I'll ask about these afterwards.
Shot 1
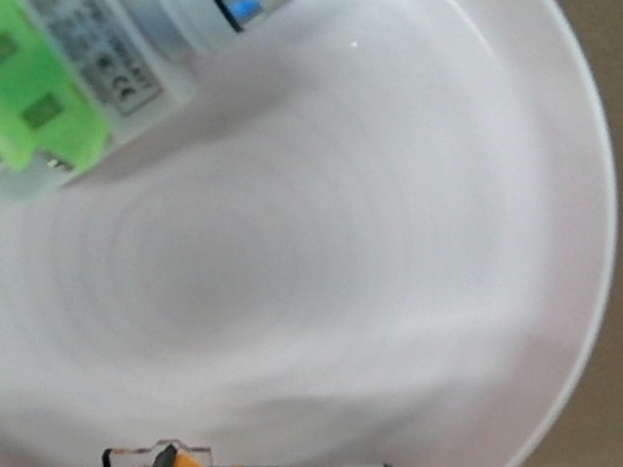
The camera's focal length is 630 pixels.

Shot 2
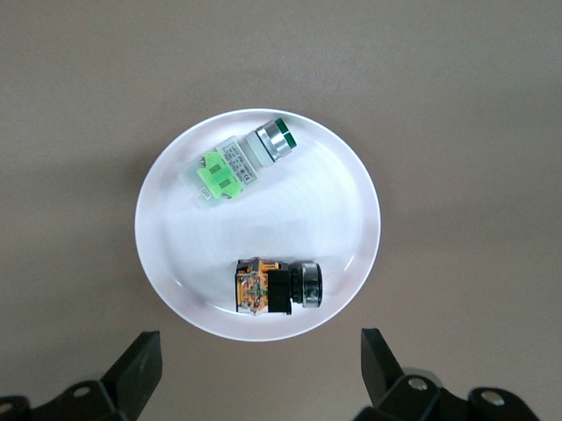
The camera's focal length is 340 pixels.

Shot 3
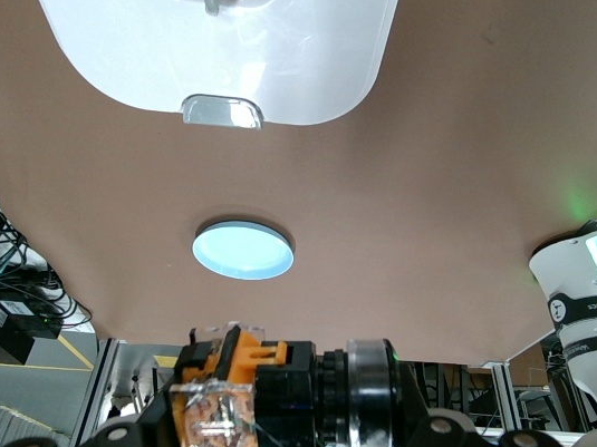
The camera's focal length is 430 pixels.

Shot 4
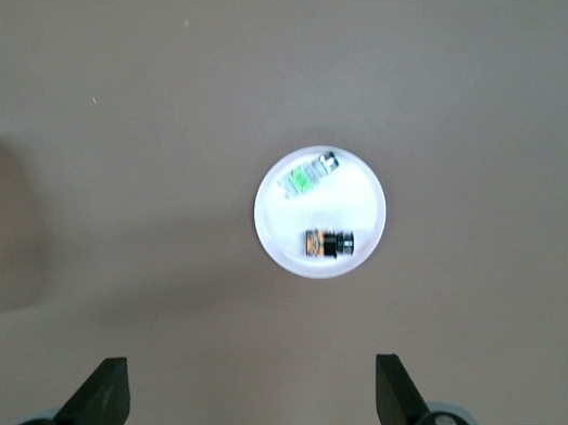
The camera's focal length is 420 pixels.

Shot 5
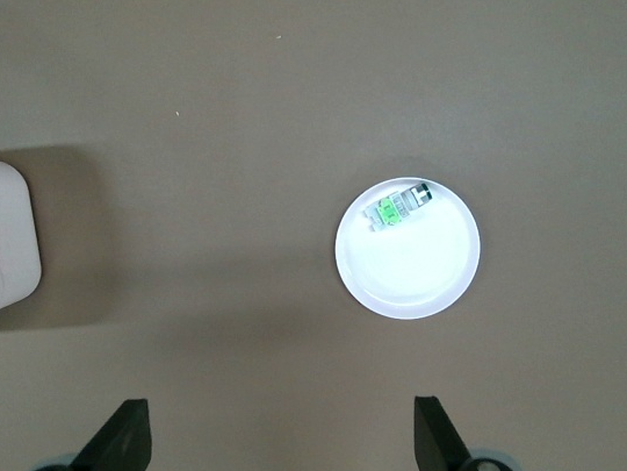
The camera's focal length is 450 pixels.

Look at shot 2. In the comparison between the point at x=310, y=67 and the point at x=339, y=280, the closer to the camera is the point at x=310, y=67.
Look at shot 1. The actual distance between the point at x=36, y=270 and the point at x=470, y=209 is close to 4 inches.
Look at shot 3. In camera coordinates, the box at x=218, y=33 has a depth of 12 inches.
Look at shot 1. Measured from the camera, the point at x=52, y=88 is 4 inches away.
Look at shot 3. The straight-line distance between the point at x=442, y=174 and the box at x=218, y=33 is 16 inches.
